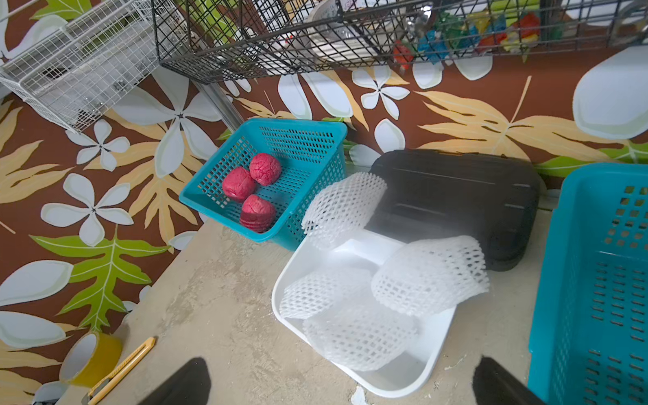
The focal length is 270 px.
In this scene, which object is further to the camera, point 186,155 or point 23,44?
point 186,155

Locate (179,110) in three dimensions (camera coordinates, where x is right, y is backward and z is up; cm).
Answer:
(-35.1, -70.6, 20.8)

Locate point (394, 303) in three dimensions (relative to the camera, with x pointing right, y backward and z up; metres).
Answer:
(0.081, -0.302, -0.107)

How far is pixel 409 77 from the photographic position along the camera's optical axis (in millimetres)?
397

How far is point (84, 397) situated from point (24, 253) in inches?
11.05

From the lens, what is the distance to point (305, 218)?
0.418 meters

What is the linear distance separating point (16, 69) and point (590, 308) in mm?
877

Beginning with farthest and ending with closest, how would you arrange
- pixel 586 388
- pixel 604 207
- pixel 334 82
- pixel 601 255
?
pixel 334 82 → pixel 601 255 → pixel 604 207 → pixel 586 388

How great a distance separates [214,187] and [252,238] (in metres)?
0.306

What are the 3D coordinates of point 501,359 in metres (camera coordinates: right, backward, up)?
(0.202, -0.291, -0.166)

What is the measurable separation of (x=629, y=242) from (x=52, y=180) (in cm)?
91.0

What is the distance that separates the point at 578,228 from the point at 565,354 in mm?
122

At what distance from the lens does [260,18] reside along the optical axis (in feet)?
1.545

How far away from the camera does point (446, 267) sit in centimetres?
25.2

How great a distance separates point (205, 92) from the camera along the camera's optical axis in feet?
2.405

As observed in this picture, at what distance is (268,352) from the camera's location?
427 millimetres

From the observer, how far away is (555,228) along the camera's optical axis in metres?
0.253

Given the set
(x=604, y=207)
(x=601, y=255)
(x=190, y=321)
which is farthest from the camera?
(x=190, y=321)

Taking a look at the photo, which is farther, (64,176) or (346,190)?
(64,176)

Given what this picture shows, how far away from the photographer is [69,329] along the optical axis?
61.9cm

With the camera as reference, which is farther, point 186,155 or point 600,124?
point 186,155

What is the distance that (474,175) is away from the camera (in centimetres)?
37.4

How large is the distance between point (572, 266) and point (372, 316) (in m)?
0.217
